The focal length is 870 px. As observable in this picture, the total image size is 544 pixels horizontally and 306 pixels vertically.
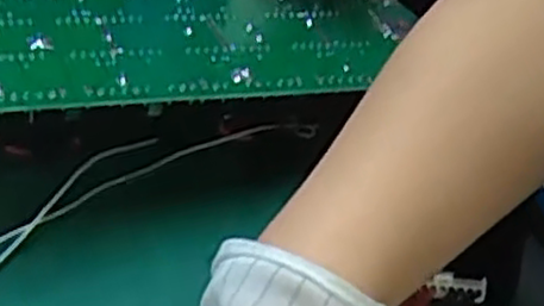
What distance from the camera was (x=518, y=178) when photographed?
34.9 centimetres

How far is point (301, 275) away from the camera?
27.3 cm

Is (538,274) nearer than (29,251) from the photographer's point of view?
No

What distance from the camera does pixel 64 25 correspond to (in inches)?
18.10

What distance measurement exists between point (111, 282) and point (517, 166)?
0.186m

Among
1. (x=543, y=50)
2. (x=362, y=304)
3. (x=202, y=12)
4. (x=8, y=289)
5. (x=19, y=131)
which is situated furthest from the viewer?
(x=202, y=12)

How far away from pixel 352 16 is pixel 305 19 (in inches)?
1.48

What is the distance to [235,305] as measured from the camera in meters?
0.277

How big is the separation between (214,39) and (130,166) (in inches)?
3.25

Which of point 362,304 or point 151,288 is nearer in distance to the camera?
point 362,304

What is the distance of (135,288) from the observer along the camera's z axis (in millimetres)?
399

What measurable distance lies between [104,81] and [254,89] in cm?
7.4

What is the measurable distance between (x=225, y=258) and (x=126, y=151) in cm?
17.7

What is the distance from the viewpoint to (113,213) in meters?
0.446

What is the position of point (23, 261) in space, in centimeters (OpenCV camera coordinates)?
(-11.7, 5.1, 40.3)

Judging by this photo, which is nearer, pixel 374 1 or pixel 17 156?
pixel 17 156

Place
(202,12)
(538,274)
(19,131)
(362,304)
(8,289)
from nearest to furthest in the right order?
(362,304) < (8,289) < (19,131) < (202,12) < (538,274)

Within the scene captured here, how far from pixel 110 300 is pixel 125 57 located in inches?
4.85

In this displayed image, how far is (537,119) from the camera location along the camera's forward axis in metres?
0.344

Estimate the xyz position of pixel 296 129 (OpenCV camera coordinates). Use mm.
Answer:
(14, -13, 482)

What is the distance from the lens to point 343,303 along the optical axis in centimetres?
27.0

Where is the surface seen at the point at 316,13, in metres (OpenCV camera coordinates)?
(0.026, -0.083, 0.519)

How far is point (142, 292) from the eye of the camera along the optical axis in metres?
0.399
